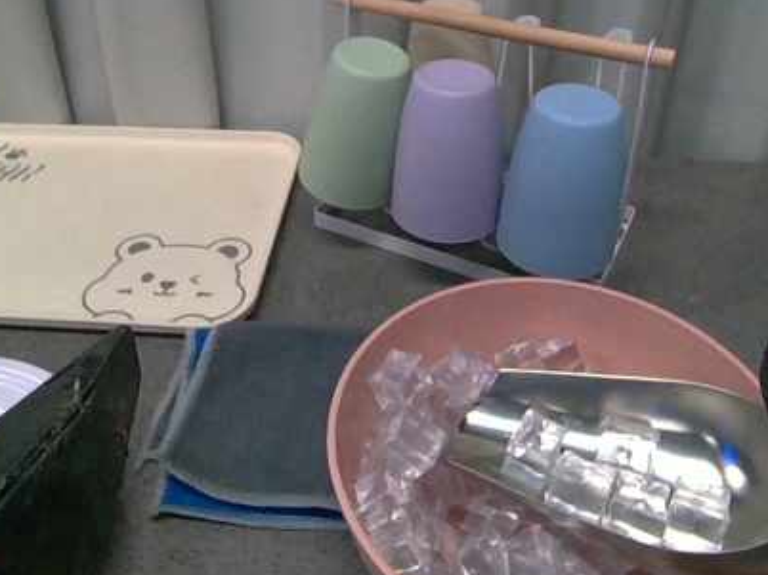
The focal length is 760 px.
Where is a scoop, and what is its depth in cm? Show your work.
Position in the image: (719, 440)
Endpoints: (601, 542), (683, 382)
Size in the image = sqrt((683 - 601)**2 + (542 - 382)**2) = 180 px
Physical size ~ 7.8 cm
Distance = focal length * physical size / size in the image = 760 * 7.8 / 180 = 32.9 cm
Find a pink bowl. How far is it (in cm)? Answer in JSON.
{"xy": [625, 335], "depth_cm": 39.3}
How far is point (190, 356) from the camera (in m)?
0.472
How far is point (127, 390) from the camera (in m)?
0.096
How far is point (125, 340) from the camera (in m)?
0.097
